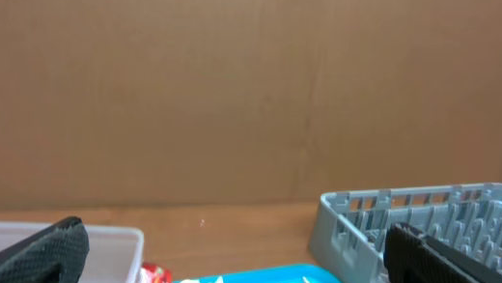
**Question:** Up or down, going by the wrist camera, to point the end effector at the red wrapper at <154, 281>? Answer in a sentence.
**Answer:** In this camera frame, the fingers aim at the red wrapper at <154, 281> once they move down.

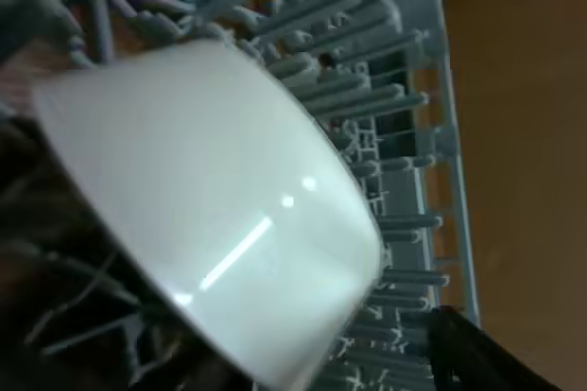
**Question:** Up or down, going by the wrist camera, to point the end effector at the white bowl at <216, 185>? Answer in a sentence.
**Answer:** In this camera frame, the fingers aim at the white bowl at <216, 185> once they move up.

